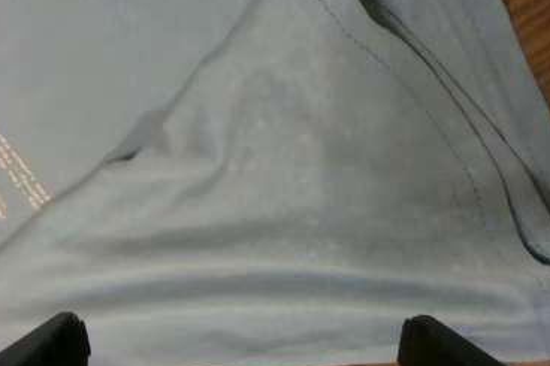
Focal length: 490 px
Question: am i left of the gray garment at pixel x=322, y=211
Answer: Yes.

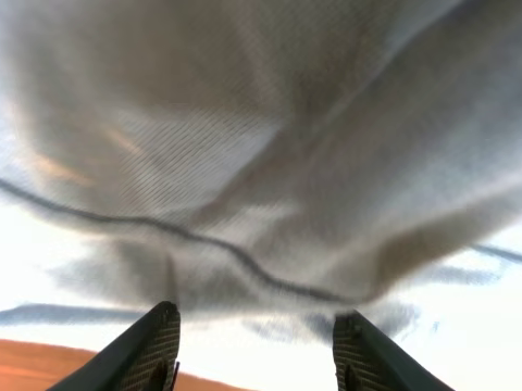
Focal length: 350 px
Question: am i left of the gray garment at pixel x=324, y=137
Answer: Yes.

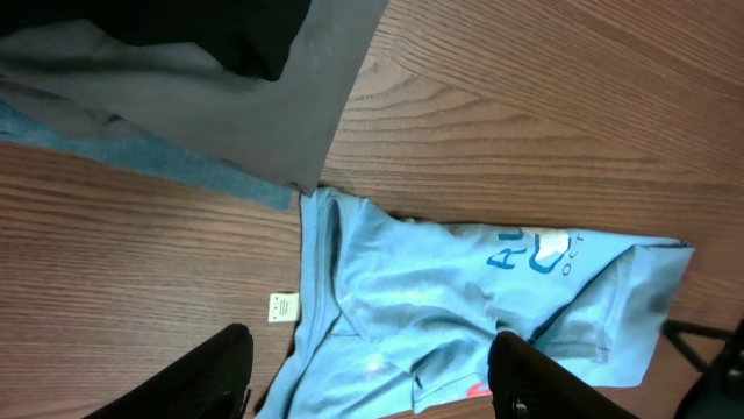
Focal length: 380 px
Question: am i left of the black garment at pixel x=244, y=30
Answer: No.

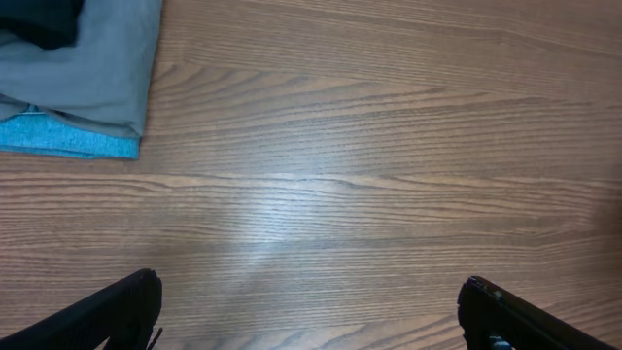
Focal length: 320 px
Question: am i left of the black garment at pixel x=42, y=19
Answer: No.

